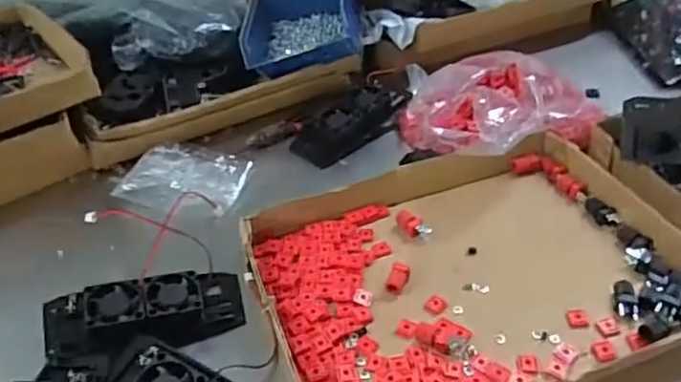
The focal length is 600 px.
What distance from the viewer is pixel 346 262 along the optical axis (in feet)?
1.60

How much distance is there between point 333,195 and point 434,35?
27.4cm

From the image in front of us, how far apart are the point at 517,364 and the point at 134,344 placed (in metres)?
0.26

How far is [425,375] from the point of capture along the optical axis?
1.325 feet

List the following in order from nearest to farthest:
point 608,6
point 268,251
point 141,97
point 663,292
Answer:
point 663,292
point 268,251
point 141,97
point 608,6

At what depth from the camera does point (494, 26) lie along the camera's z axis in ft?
2.37

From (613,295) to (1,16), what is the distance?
708mm

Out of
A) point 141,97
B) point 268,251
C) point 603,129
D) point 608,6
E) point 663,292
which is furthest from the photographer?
point 608,6

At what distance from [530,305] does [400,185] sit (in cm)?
16.1

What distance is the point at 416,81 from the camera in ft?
2.10

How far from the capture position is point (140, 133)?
0.61 meters

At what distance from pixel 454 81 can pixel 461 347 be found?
0.29m

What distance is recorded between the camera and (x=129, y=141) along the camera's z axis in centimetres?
60.9

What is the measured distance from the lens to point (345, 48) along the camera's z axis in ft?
2.12

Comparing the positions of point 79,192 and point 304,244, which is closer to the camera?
point 304,244

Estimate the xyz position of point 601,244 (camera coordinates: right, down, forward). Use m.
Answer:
(0.216, 0.045, 0.500)

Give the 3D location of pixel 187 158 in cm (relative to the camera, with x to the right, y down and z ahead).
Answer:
(-15.3, -3.3, 60.7)

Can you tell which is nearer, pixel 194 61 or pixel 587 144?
pixel 587 144

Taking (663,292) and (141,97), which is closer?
(663,292)

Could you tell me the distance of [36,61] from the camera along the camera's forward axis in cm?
64.2

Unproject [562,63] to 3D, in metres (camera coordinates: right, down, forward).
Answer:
(0.343, -0.197, 0.933)

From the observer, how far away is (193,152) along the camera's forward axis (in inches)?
24.15

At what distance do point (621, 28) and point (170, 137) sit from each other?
0.58 m
